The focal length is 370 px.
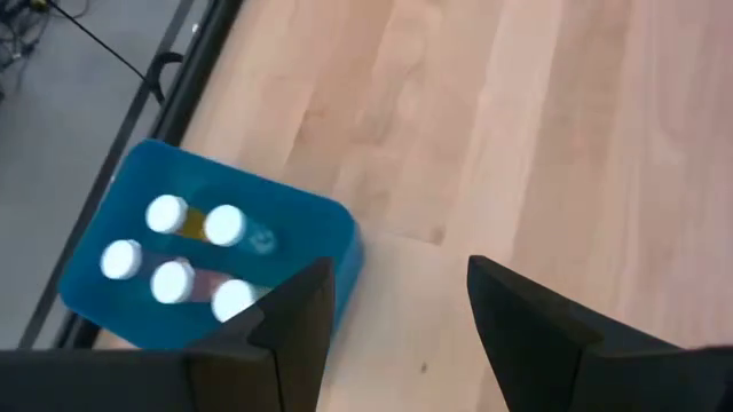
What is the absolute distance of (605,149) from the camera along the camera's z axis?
0.255 metres

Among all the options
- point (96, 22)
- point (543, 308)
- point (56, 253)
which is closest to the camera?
point (543, 308)

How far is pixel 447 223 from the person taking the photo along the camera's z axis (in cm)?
26.6

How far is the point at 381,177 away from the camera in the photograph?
0.941ft

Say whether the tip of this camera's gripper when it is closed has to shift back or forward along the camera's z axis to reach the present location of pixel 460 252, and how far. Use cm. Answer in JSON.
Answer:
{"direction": "forward", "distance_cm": 14.9}

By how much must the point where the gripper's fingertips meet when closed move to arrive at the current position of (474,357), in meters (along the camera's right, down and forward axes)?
(0.058, 0.077, 0.129)

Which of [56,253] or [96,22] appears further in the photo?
[96,22]

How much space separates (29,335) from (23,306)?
0.393ft

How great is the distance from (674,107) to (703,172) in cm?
4.9

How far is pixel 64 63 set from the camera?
1.703m

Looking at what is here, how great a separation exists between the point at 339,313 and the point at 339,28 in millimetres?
251

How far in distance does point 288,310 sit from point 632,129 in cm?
28.0

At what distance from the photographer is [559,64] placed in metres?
0.279

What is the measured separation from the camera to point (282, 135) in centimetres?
31.8

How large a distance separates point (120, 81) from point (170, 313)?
171.2 cm

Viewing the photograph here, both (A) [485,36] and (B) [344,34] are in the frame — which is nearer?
(A) [485,36]

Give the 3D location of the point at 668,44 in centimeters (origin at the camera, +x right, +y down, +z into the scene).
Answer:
(21.6, -12.0, 26.5)

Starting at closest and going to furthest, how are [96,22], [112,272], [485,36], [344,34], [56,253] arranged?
[112,272] → [485,36] → [344,34] → [56,253] → [96,22]

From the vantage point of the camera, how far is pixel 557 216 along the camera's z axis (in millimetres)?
250

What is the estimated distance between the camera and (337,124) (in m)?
0.309

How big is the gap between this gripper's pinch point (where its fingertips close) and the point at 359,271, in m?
0.158

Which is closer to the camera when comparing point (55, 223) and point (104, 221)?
point (104, 221)

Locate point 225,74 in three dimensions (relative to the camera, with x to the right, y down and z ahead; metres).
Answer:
(-0.138, -0.128, 0.352)

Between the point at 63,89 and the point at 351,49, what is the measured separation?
194.6 cm

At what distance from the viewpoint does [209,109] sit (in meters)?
0.344

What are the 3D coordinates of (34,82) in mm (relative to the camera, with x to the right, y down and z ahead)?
(-1560, -591, 1714)

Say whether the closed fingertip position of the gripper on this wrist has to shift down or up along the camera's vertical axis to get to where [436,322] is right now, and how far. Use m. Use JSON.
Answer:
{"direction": "down", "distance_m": 0.057}
